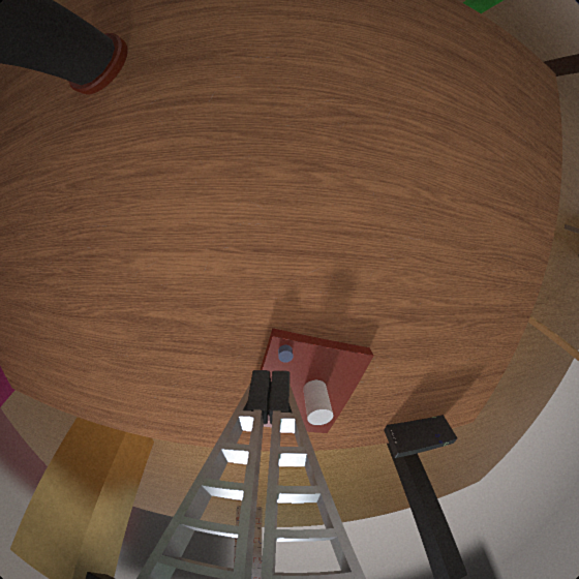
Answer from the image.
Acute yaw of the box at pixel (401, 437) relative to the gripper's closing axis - 4 degrees
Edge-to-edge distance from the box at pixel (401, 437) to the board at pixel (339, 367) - 12.9 cm
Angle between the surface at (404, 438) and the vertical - 0 degrees
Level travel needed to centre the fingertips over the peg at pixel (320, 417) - 18.3 cm
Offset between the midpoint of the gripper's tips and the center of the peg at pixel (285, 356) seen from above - 10.4 cm
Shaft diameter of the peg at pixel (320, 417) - 3.3 cm
